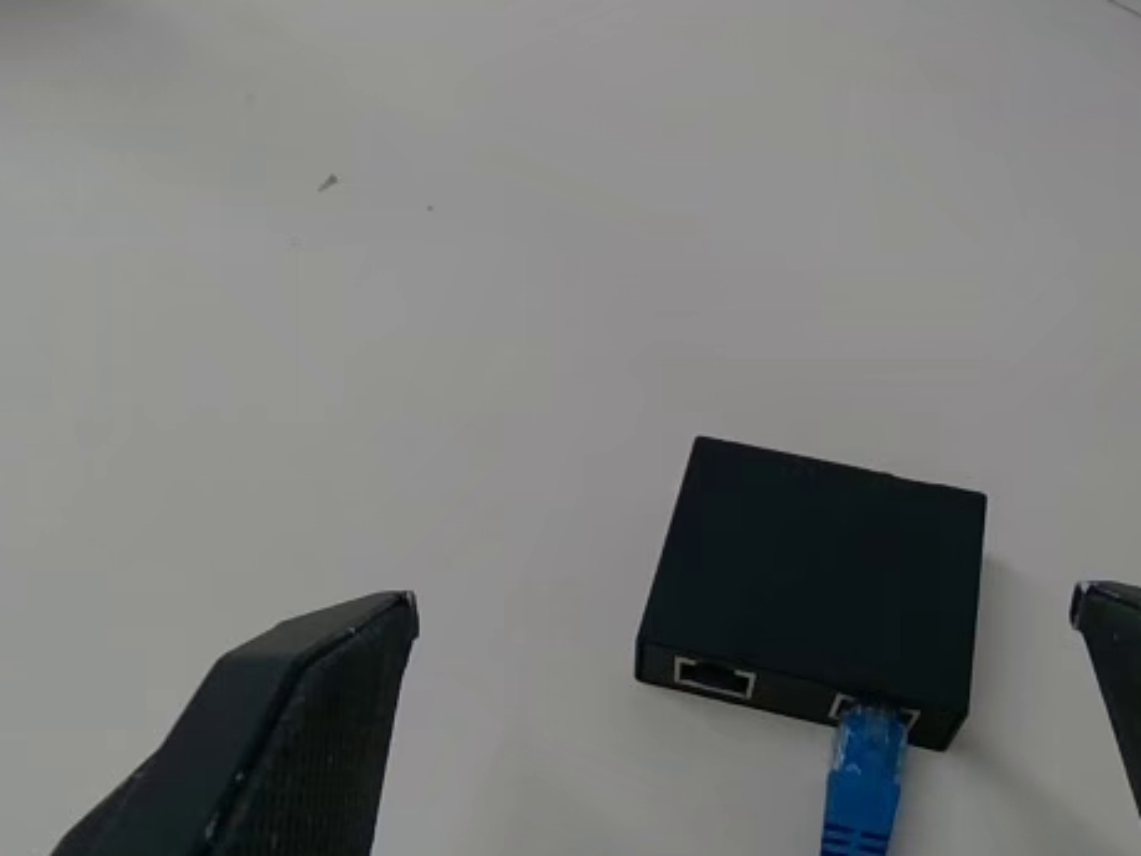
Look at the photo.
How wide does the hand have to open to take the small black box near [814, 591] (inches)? 2.0in.
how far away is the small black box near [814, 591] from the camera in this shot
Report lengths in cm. 16.2cm.
